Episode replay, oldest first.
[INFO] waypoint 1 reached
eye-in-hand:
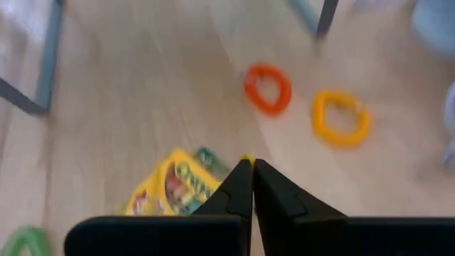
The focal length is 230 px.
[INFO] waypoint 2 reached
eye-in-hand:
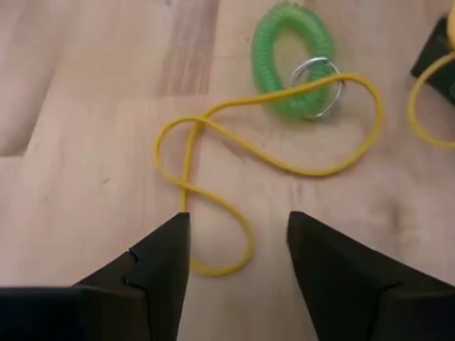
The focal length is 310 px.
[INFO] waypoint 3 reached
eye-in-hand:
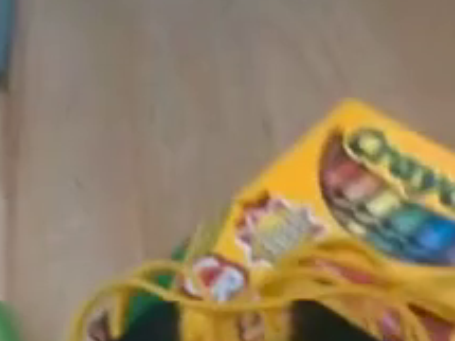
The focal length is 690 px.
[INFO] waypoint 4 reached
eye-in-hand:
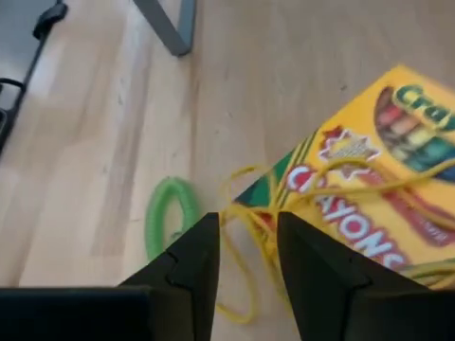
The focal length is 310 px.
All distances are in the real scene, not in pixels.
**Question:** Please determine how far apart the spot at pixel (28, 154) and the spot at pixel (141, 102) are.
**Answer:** That's roughly 13.6 centimetres.

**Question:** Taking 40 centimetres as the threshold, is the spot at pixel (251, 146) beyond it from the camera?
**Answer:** nope

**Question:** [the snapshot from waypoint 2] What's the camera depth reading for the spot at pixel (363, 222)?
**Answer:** I'd estimate 10.7 centimetres.

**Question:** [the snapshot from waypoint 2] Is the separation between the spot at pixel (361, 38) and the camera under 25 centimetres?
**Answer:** yep

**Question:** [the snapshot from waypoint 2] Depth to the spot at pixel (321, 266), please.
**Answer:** Roughly 8.1 centimetres from the viewpoint.

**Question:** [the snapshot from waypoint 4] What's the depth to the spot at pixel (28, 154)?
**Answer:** About 28.9 centimetres from the camera.

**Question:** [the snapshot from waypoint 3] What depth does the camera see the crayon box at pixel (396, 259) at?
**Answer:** The depth is 16.3 centimetres.

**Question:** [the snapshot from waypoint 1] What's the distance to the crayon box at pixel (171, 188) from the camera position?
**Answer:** 16.0 centimetres from the camera.

